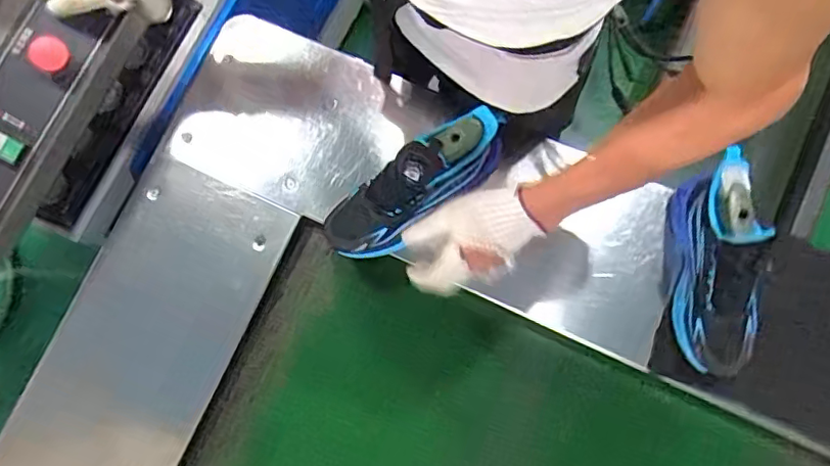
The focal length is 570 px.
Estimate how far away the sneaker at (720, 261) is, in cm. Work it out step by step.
Edges: (728, 146), (718, 377)
Real size across the line of sight ~ 27.6 cm
Size in pixels = sqrt((728 - 718)**2 + (377 - 146)**2) = 231 px
Distance = focal length * real size / size in pixels = 570 * 27.6 / 231 = 68.1 cm
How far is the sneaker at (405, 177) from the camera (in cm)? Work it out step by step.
Edges: (335, 250), (500, 114)
Real size across the line of sight ~ 26.4 cm
Size in pixels = sqrt((500 - 335)**2 + (250 - 114)**2) = 214 px
Distance = focal length * real size / size in pixels = 570 * 26.4 / 214 = 70.3 cm
